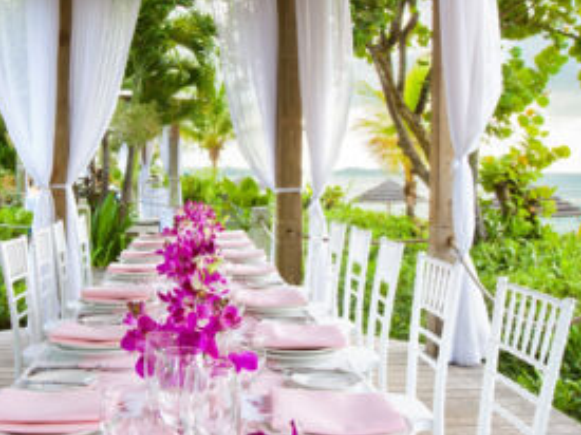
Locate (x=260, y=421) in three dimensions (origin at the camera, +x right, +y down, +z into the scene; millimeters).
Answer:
(-57, 364, 1393)

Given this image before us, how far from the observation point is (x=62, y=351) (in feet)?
7.32

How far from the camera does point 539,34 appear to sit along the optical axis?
24.3ft

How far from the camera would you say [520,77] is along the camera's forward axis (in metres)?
7.73

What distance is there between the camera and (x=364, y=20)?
25.5 ft

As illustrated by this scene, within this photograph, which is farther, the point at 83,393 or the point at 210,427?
the point at 83,393

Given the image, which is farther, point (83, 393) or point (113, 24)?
point (113, 24)

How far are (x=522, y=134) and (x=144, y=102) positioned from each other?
507cm

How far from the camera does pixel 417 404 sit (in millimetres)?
2819

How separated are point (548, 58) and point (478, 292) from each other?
3.18m

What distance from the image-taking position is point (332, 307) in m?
4.07

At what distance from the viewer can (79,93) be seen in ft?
18.4

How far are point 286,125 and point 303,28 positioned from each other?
0.75 m

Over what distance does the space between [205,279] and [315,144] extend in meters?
3.61

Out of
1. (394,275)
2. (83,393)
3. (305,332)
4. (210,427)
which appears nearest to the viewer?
(210,427)

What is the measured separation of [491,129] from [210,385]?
7.28 metres

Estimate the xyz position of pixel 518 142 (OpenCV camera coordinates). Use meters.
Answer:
(2.36, -0.80, 8.34)

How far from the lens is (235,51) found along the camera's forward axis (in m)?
5.78

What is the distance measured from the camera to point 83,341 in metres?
2.26

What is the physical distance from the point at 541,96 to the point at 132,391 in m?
7.25

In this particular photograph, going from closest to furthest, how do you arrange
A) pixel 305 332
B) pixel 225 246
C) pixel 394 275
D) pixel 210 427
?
pixel 210 427
pixel 305 332
pixel 394 275
pixel 225 246

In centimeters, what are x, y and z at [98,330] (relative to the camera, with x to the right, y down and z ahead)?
(-61, 36, 238)
